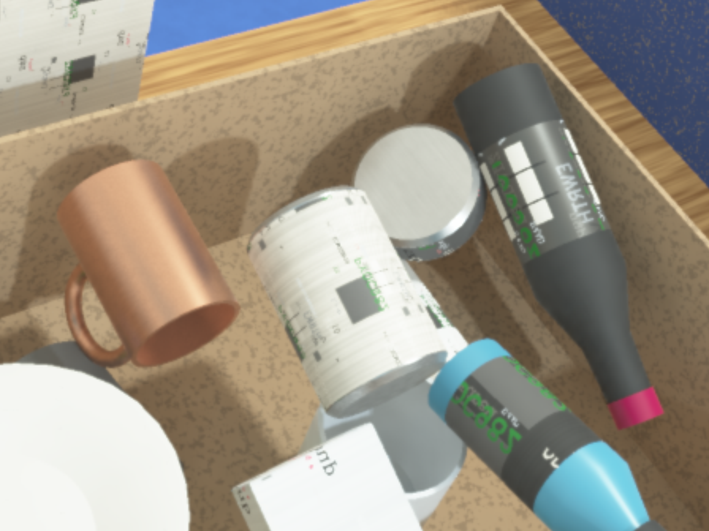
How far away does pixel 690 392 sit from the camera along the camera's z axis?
2.621 feet

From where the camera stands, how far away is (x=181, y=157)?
2.508 ft

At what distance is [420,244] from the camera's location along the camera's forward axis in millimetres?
786

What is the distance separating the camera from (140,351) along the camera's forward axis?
685 mm

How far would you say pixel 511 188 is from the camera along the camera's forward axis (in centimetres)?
77.5

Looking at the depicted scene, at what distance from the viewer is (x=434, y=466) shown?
0.756 m

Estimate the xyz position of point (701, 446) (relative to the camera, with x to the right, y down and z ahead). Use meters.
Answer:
(0.222, 0.116, 0.806)

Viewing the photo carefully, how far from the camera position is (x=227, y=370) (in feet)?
2.661

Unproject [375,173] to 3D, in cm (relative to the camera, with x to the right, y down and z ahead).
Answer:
(1.4, -5.9, 80.7)

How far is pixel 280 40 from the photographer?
1020mm

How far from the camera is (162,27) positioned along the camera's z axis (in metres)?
2.143

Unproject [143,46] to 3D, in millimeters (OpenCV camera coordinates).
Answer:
(-133, -138, 787)
